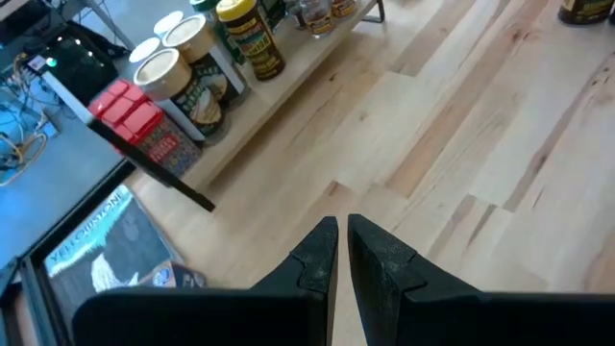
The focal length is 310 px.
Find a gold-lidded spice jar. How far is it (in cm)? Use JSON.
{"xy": [242, 19], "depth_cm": 38.0}
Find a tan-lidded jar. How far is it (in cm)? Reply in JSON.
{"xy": [188, 37], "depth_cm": 35.1}
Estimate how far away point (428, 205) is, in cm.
31.2
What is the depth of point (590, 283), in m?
0.235
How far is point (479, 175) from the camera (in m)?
0.311
